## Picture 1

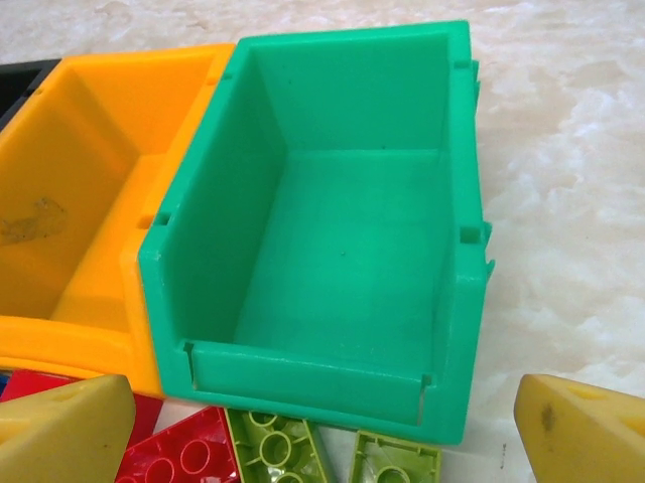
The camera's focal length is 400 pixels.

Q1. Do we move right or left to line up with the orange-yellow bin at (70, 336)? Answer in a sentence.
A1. The orange-yellow bin at (70, 336) lies to the gripper's left.

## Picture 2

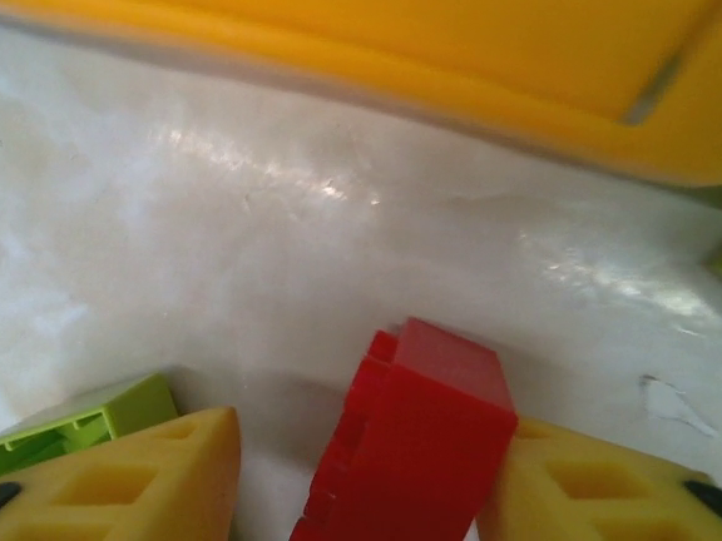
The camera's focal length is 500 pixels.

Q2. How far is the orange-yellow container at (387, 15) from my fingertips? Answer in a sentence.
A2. Right now, the orange-yellow container at (387, 15) is 0.072 m from the gripper tips.

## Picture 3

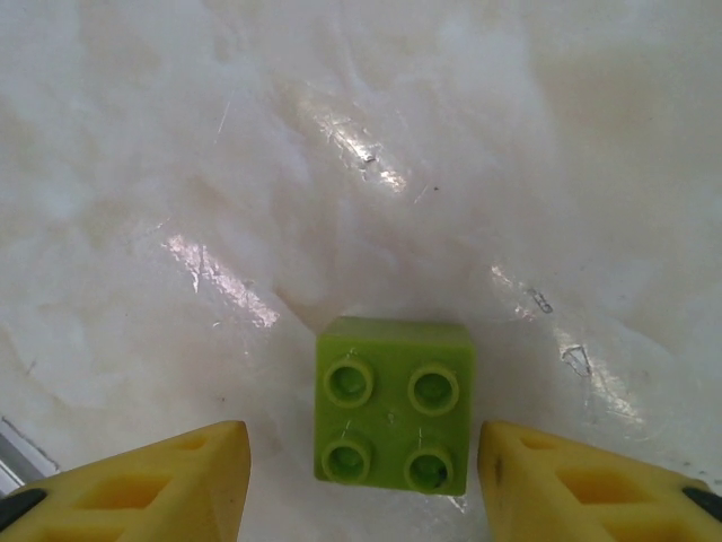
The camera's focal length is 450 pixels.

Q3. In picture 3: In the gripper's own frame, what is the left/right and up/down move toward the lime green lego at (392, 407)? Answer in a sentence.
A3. Depth aside, aligning with the lime green lego at (392, 407) needs a move of 0.006 m to the right and 0.011 m up.

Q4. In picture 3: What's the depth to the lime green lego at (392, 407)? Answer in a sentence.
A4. Measured from the camera, the lime green lego at (392, 407) is 0.087 m away.

